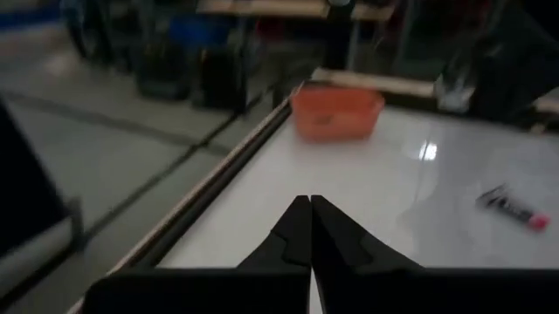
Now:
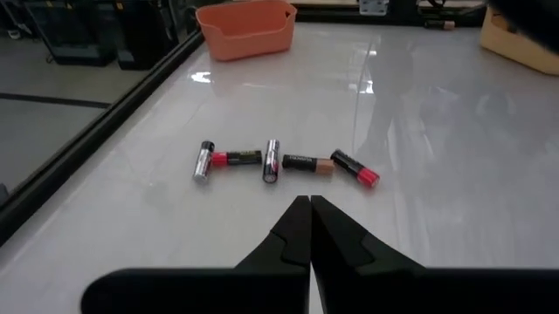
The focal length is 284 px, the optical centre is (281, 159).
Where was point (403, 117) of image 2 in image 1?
[488, 231]
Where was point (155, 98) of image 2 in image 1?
[245, 170]
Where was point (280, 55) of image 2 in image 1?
[360, 141]
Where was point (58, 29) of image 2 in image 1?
[149, 67]
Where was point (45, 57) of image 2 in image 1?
[133, 87]
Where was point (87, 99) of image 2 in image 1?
[160, 130]
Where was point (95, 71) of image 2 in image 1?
[170, 105]
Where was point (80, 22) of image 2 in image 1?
[168, 63]
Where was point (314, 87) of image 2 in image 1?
[393, 181]
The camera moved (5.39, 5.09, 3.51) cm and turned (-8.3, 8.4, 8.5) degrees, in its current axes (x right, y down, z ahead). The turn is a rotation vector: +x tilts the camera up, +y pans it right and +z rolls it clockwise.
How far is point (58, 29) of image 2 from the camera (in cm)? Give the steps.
Match in image 1: (149, 67)
Lens distortion: small
With the camera's turn undone = (149, 67) rotated by (8.3, -8.4, -8.5) degrees = (66, 36)
Parallax in x = 66 - 58 = 8 px, too small to triangulate
Estimated depth ≈ 225.0 cm
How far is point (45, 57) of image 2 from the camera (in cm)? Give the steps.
Match in image 1: (133, 87)
Lens distortion: small
With the camera's turn undone = (133, 87) rotated by (8.3, -8.4, -8.5) degrees = (52, 61)
Parallax in x = 52 - 45 = 7 px, too small to triangulate
Estimated depth ≈ 254.4 cm
